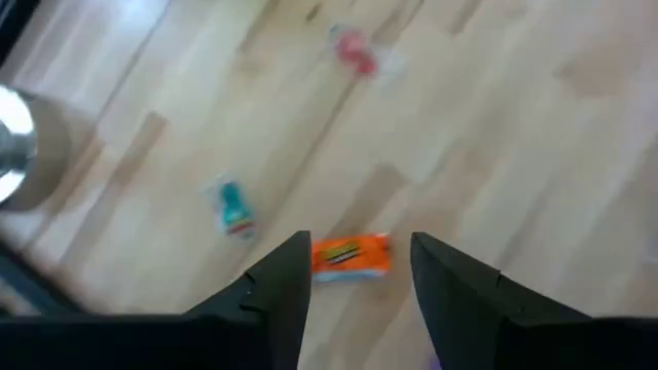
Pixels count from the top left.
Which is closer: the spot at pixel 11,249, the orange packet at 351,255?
That would be the orange packet at 351,255.
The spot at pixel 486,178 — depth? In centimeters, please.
I'd say 28 cm.
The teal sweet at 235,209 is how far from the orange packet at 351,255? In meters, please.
About 0.12 m, straight-line.
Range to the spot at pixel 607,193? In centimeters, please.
Somewhere near 27 cm.
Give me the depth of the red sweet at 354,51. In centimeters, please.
About 31 cm.
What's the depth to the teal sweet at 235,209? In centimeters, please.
The teal sweet at 235,209 sits about 31 cm away.
